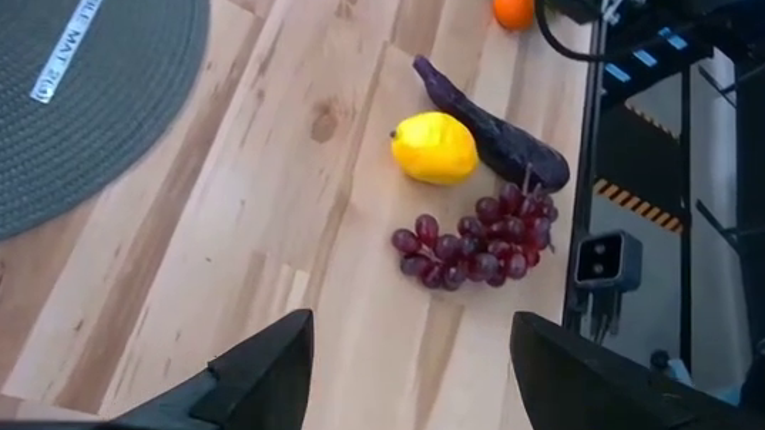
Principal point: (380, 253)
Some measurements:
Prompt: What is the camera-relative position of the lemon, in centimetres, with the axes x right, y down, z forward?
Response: [4.0, -7.4, 32.7]

